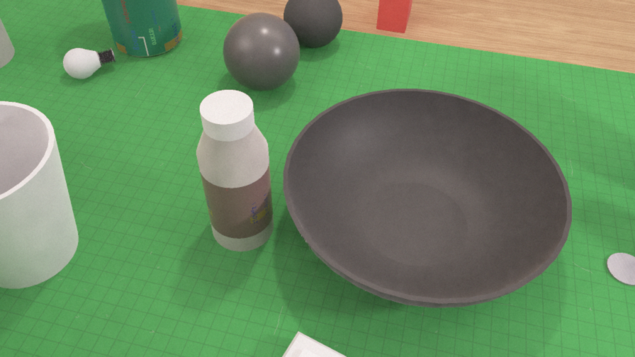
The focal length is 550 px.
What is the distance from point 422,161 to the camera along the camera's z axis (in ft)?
1.412

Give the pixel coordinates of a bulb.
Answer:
(86, 61)

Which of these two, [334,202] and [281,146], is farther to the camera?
[281,146]

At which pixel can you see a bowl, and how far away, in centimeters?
(426, 197), 41.2 centimeters

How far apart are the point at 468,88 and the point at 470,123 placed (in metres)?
0.097

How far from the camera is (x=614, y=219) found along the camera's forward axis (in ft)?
1.331

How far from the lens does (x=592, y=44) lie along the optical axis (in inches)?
81.88

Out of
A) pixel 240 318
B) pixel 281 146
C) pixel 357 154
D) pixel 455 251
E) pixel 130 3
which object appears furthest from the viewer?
pixel 130 3

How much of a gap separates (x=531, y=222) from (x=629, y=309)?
0.081m

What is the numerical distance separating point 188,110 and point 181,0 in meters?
1.941

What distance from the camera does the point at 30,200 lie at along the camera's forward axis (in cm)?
30.8

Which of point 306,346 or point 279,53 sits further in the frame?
point 279,53

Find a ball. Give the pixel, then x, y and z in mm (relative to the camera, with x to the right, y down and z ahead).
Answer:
(261,52), at (-46, -103, 450)

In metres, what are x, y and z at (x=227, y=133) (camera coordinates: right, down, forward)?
(-0.050, -0.025, 0.310)

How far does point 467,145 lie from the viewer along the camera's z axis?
423 mm

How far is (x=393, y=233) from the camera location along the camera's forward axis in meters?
0.389

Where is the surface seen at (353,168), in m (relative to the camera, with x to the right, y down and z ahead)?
(0.028, -0.007, 0.420)

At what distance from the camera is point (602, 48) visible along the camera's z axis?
2.062m

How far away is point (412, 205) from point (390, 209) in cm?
1.7

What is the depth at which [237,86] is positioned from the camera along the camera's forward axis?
50.4 centimetres
